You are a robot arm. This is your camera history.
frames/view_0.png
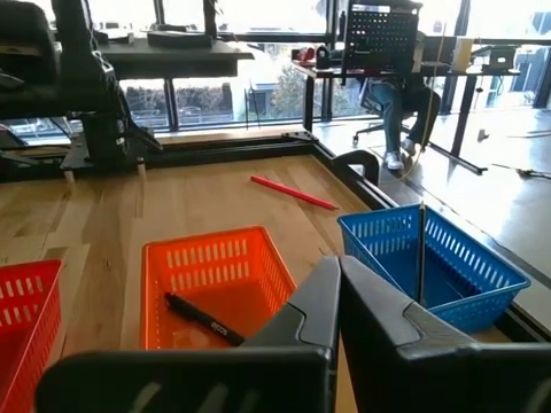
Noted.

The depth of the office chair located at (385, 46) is 2.21 m.
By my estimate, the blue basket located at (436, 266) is 0.39 m from the camera.
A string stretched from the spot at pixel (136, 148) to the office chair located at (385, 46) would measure 2.00 m.
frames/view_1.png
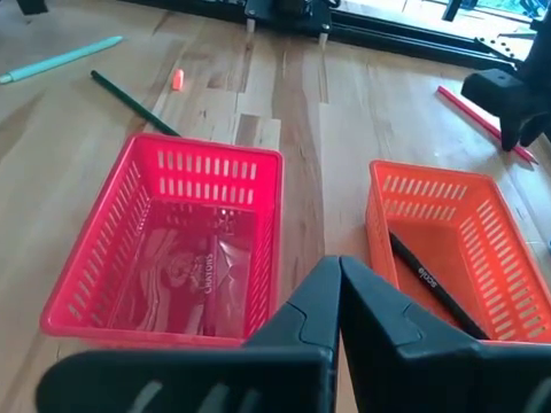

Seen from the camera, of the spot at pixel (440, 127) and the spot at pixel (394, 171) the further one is the spot at pixel (440, 127).
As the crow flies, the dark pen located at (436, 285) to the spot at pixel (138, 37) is 0.45 m.
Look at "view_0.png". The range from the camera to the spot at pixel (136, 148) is 0.66 m.
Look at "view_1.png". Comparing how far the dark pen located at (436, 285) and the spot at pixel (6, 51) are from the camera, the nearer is the dark pen located at (436, 285).
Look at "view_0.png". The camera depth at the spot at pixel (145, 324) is 0.26 m.
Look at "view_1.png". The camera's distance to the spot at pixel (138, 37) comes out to 0.48 m.
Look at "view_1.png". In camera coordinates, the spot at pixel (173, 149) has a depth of 0.28 m.
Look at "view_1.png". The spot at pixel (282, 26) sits 0.54 m from the camera.
